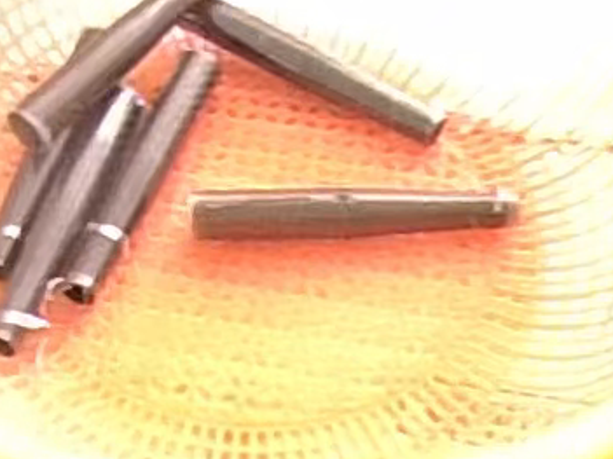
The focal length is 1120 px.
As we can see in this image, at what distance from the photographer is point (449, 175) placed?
54.7 centimetres

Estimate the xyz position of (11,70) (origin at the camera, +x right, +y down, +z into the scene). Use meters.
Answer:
(-0.150, -0.081, 0.562)

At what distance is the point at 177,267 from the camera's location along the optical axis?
0.506 meters

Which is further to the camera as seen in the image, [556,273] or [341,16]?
[341,16]

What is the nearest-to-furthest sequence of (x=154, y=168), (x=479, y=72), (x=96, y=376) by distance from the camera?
(x=96, y=376)
(x=154, y=168)
(x=479, y=72)

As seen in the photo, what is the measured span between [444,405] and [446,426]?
0.033 feet

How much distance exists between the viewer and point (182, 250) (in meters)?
0.511

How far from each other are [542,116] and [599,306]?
0.116 m

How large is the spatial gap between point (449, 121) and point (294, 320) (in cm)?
14.6

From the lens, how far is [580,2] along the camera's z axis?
53.8 cm

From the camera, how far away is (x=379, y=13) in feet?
1.929

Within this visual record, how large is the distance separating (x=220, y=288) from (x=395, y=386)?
0.089m

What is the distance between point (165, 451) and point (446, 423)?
0.117 metres

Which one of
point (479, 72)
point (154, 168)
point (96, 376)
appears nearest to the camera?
point (96, 376)

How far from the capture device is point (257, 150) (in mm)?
553

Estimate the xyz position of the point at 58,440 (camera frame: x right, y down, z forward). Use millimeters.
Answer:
(-101, 86, 444)

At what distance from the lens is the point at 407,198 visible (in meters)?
0.510

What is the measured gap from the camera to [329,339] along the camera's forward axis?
0.488 m

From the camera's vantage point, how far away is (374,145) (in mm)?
554

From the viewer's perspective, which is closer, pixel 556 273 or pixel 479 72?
pixel 556 273

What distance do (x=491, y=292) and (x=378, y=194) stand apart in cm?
6.6

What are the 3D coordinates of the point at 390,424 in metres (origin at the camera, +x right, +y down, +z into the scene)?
(0.035, 0.081, 0.465)
